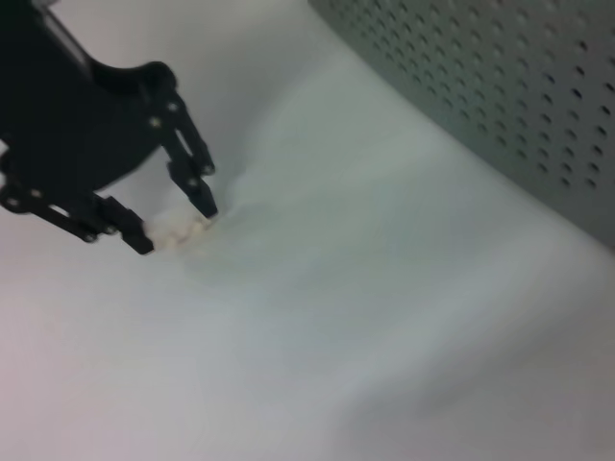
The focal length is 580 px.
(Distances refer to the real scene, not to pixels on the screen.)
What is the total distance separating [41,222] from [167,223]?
0.089m

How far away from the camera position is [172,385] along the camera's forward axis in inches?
10.88

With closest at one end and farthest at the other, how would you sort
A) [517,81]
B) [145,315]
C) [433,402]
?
[517,81] → [433,402] → [145,315]

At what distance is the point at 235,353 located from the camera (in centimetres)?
27.3

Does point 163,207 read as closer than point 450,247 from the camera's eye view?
No

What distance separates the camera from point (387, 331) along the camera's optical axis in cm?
25.4

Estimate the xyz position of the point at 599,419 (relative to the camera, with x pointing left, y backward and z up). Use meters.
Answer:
(-0.104, -0.214, -0.067)

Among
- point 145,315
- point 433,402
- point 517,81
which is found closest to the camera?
point 517,81

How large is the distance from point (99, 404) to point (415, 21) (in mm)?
226

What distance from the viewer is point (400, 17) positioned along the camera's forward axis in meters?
0.231

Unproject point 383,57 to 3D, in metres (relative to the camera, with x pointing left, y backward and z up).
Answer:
(-0.034, -0.280, 0.085)

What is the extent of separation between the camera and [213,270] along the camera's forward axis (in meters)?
0.298

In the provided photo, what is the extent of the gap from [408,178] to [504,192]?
0.148 feet

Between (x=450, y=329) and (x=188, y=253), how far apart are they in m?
0.142

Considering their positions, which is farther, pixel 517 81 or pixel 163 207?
pixel 163 207

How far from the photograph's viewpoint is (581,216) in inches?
8.95

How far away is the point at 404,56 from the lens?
0.256 m

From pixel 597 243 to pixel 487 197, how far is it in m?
0.050

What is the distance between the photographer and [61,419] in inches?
11.34

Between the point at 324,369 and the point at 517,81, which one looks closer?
the point at 517,81

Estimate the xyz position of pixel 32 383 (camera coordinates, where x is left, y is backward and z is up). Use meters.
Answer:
(0.145, -0.304, -0.077)

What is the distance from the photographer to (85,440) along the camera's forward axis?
0.914ft

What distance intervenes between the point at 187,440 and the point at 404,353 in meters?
0.104
